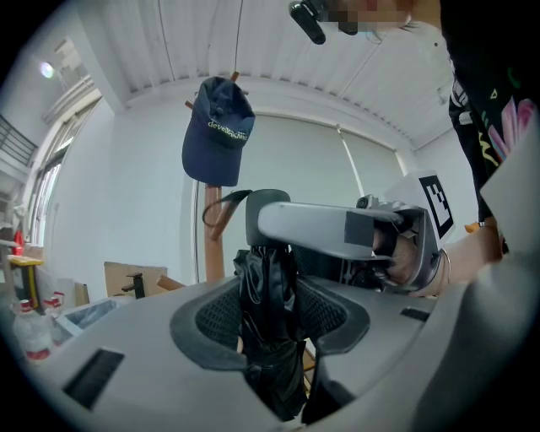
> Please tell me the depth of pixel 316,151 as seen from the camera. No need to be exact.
Depth: 137 cm.
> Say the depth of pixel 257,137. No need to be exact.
Close to 124 cm.
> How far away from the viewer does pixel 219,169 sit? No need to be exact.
Roughly 22 cm from the viewpoint.
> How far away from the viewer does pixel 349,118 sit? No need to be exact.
Looks like 152 cm.
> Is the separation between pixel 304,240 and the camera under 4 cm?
No.
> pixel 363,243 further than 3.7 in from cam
No.
